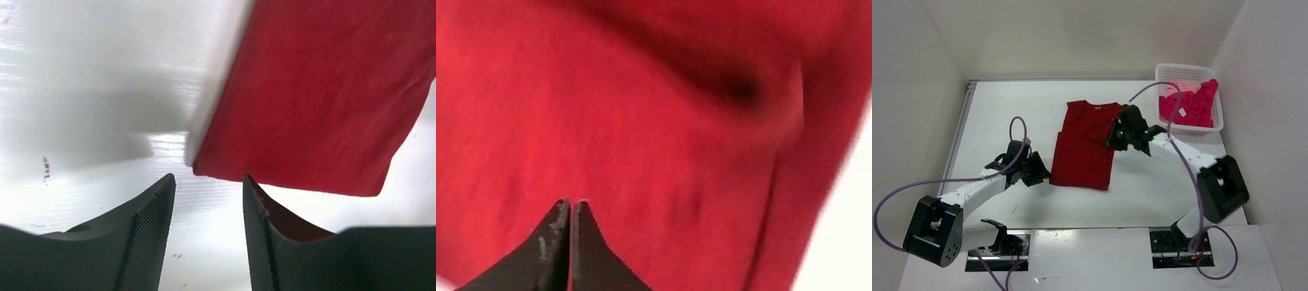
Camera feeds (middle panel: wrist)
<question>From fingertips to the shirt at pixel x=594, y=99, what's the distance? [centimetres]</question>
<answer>9.6cm</answer>
